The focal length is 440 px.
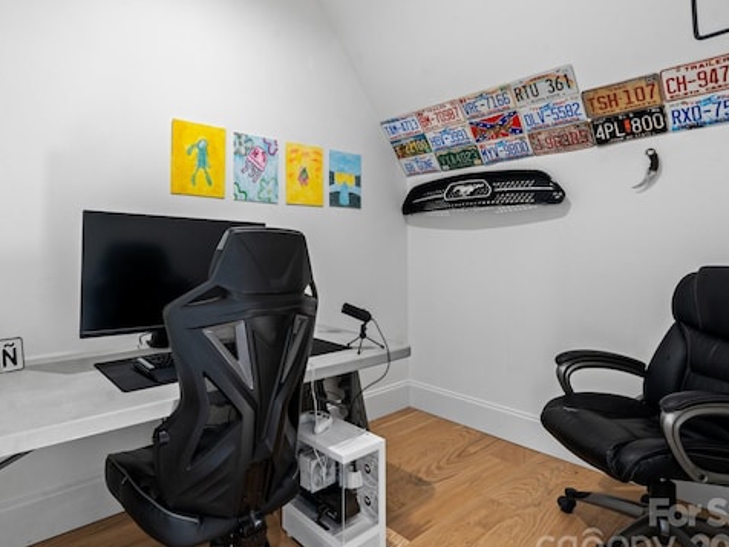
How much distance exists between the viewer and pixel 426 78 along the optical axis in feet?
9.13

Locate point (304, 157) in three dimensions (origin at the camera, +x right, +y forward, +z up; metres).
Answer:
(-0.38, 2.65, 0.72)

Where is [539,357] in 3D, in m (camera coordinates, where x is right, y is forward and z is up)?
(1.02, 2.75, -0.49)

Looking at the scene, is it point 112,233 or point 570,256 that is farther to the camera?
point 570,256

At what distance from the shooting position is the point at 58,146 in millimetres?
1706

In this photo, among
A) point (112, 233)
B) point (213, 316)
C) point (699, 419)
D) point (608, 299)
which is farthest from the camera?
point (608, 299)

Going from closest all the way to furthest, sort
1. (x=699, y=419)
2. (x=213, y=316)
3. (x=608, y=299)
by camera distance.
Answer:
(x=213, y=316)
(x=699, y=419)
(x=608, y=299)

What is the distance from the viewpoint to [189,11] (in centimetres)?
210

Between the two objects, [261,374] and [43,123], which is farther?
[43,123]

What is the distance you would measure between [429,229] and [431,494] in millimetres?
1747

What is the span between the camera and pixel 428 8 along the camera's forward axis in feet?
8.19

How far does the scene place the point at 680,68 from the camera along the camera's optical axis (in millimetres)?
2101

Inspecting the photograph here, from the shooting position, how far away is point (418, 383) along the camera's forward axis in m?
3.34

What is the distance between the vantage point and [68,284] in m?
1.75

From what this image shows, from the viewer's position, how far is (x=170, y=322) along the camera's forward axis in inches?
44.0

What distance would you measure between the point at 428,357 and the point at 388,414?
0.50 m

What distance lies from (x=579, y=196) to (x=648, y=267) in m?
0.50

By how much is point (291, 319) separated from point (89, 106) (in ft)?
4.63

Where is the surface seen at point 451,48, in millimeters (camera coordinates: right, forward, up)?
(489, 2581, 1312)

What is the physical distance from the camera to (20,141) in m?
1.61

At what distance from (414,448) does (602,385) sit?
1092 mm

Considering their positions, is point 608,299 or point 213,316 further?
point 608,299

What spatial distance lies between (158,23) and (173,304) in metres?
1.64
